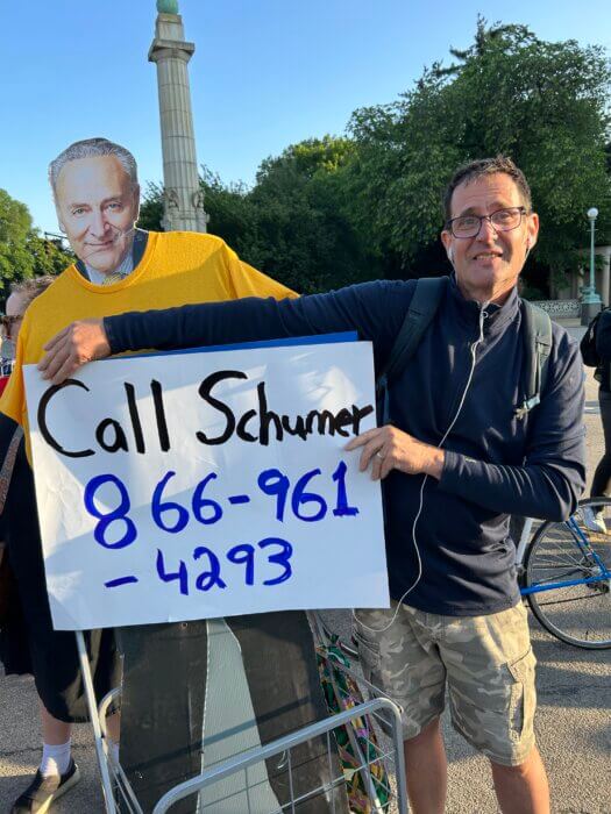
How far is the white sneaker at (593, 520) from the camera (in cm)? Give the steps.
Edge pixels: (595, 506), (595, 533)
True size parallel to the image plane ≈ 14.4 cm
Size in pixels = 533 - 506 = 27 px
Focal length ≈ 580 px
Depth = focal length · true size / size in pixels = 580 · 14.4 / 27 = 309.3 cm
